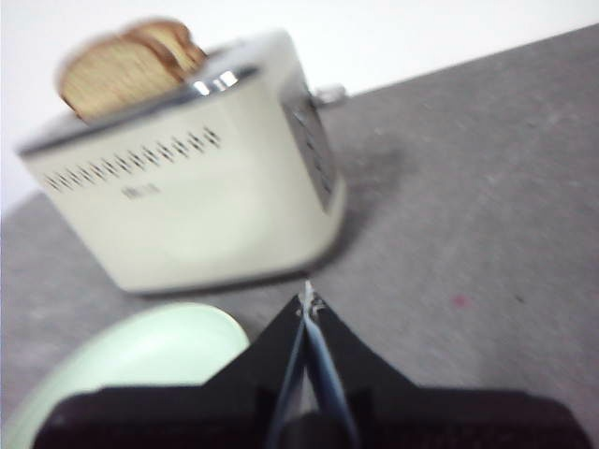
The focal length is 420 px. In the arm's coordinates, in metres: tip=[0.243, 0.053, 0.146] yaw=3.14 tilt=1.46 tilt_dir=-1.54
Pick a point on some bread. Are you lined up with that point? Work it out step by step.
Bread: at (112, 75)
Spot straight below the gripper: below the picture
Gap right in the picture: about -0.130 m
Gap up in the picture: about 0.235 m
Picture right, in the arm's axes = (cos(yaw), sin(yaw)) = (cos(3.14), sin(3.14)) = (-1.000, 0.002)
Picture up, in the arm's axes = (-sin(yaw), cos(yaw)) = (-0.002, -1.000)
Move = gap right * picture right + gap up * picture up = -0.130 * (-1.000, 0.002) + 0.235 * (-0.002, -1.000) = (0.130, -0.235) m
New position = tip + move = (0.243, 0.053) + (0.130, -0.235) = (0.373, -0.182) m
Distance to move = sqrt(0.130^2 + (-0.235)^2) = 0.269 m
Lined up (within 0.02 m)? 0.269 >= 0.02, so no
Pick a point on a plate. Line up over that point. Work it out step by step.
Plate: at (131, 365)
Spot straight below the gripper: below the picture
Gap right in the picture: about -0.193 m
Gap up in the picture: about 0.151 m
Picture right, in the arm's axes = (cos(yaw), sin(yaw)) = (cos(3.14), sin(3.14)) = (-1.000, 0.002)
Picture up, in the arm's axes = (-sin(yaw), cos(yaw)) = (-0.002, -1.000)
Move = gap right * picture right + gap up * picture up = -0.193 * (-1.000, 0.002) + 0.151 * (-0.002, -1.000) = (0.193, -0.151) m
New position = tip + move = (0.243, 0.053) + (0.193, -0.151) = (0.436, -0.098) m
Distance to move = sqrt(0.193^2 + (-0.151)^2) = 0.245 m
Already lined up (within 0.02 m)? 0.245 >= 0.02, so no
